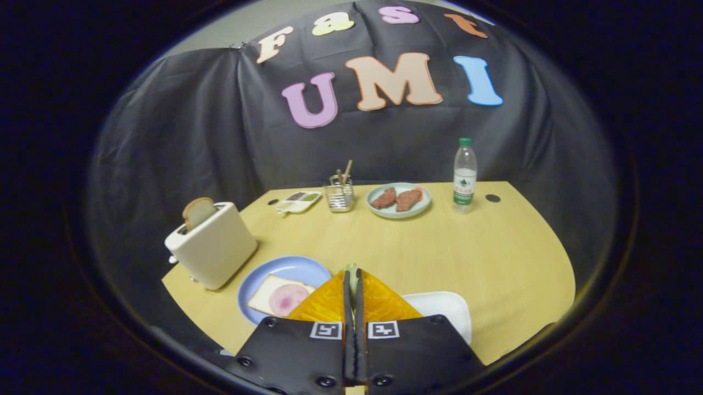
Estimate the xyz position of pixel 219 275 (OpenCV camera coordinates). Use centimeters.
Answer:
(-32.3, 19.3, 30.2)

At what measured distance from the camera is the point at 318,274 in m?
0.317

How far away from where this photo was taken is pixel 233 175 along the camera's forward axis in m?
0.846

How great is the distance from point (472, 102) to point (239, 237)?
3.231ft

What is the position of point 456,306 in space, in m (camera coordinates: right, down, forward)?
(0.156, 0.183, 0.202)

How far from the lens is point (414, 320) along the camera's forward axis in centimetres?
6.5

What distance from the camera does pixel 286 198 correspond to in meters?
0.716

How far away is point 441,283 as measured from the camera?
0.272 meters

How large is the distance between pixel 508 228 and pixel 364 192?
1.691ft

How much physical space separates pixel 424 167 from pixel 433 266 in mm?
555

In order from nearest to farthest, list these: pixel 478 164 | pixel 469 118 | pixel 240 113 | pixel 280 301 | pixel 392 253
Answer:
pixel 280 301
pixel 392 253
pixel 469 118
pixel 478 164
pixel 240 113

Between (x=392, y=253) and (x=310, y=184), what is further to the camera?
(x=310, y=184)

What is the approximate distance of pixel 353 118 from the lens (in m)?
0.710

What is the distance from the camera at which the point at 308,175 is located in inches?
36.49

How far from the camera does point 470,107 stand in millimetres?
524

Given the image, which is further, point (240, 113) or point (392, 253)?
point (240, 113)

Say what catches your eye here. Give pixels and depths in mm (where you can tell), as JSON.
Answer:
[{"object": "counter", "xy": [494, 247], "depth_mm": 306}, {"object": "water bottle", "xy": [464, 176]}, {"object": "toaster", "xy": [211, 247], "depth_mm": 293}, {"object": "small palette dish", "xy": [297, 202], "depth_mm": 663}, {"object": "white tray", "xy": [446, 306], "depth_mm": 210}, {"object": "wire holder", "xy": [338, 195]}]

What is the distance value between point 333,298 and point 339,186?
46.0 cm
